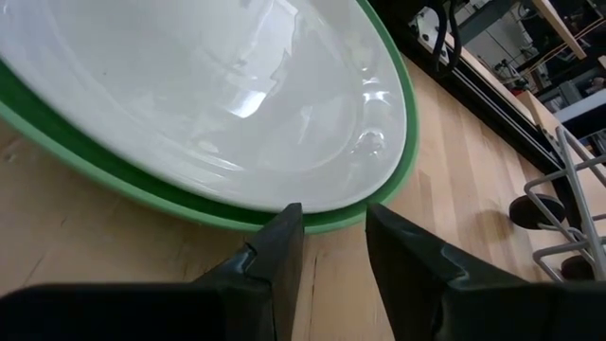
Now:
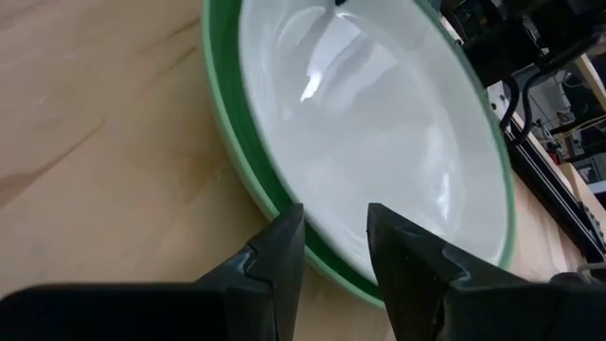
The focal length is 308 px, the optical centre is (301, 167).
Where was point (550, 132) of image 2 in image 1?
[516, 69]
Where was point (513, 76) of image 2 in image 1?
[436, 0]
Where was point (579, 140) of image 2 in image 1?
[545, 73]
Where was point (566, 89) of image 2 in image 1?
[525, 25]
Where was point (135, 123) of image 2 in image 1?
out of view
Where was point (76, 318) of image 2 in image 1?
on the gripper
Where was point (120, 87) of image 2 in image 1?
out of view
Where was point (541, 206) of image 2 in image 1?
[497, 137]
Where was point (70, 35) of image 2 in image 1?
out of view
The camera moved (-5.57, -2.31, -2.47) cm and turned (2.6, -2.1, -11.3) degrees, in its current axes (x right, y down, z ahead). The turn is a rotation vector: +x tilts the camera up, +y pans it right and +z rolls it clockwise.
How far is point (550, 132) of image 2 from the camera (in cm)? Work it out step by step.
Match in image 1: (516, 69)
Lens distortion: small
With the camera's turn undone = (516, 69) rotated by (-2.6, 2.1, 11.3) degrees = (545, 127)
Parallax in x = 545 - 550 = -5 px, too small to triangulate
Estimated depth ≈ 205.7 cm
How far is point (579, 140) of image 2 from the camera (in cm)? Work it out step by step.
Match in image 1: (545, 73)
Lens distortion: small
With the camera's turn undone = (545, 73) rotated by (-2.6, 2.1, 11.3) degrees = (574, 137)
Parallax in x = 574 - 579 = -5 px, too small to triangulate
Estimated depth ≈ 199.9 cm
